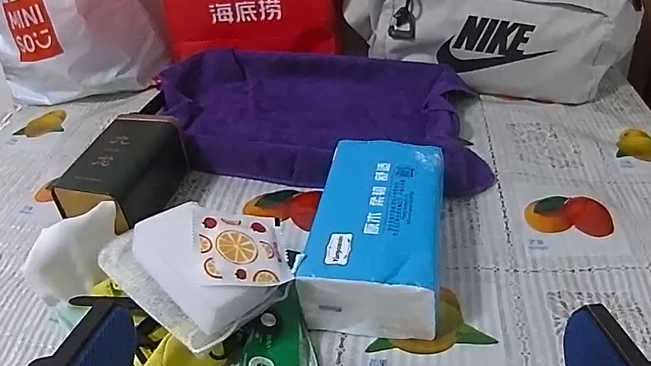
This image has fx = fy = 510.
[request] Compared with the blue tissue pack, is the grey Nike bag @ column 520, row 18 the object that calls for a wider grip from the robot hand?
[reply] yes
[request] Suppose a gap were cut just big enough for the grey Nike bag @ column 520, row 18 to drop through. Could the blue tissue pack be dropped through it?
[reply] yes
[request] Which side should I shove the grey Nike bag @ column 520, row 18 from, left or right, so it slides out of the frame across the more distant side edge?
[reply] right
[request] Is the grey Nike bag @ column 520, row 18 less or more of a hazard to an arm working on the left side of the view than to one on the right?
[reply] less
